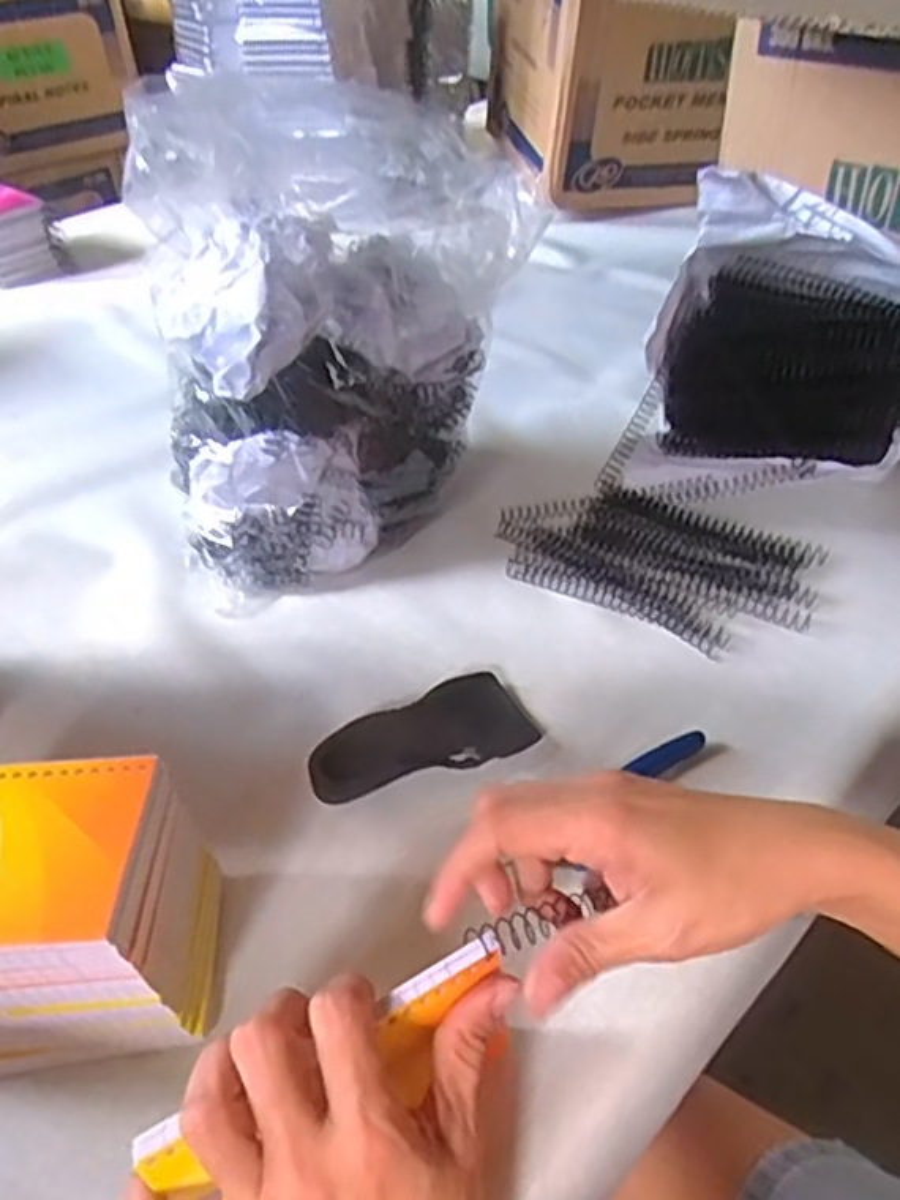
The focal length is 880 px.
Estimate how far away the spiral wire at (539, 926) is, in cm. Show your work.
Endpoints: (463, 945), (606, 888)
Physical span: about 5.8 cm
Span in pixels = sqrt((606 - 463)^2 + (945 - 888)^2) = 154 px
Distance = focal length * physical span / span in pixels = 880 * 5.8 / 154 = 33.1 cm
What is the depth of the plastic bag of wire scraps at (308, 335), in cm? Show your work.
Endpoints: (291, 77), (291, 593)
Physical span: about 33.3 cm
Span in pixels = 593 - 77 = 516 px
Distance = focal length * physical span / span in pixels = 880 * 33.3 / 516 = 56.8 cm
